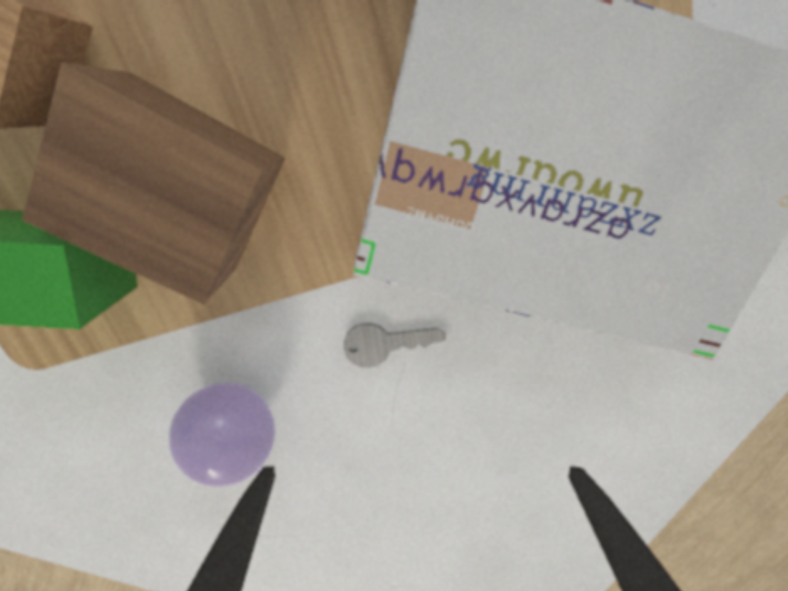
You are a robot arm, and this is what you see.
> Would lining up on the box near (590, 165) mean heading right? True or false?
true
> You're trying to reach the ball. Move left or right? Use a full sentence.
Relative to the end effector, the ball falls on the left.
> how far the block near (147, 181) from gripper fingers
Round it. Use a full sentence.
From the fingertips, the distance to the block near (147, 181) comes to 11 cm.
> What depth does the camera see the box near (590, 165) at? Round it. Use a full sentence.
From the viewpoint of this photo, the box near (590, 165) is 14 cm away.
